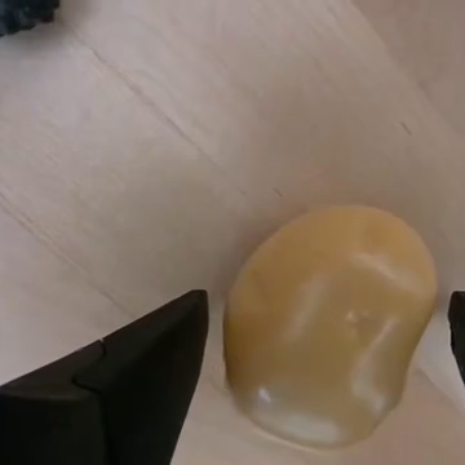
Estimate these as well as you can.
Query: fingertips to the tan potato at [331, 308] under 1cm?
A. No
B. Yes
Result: A
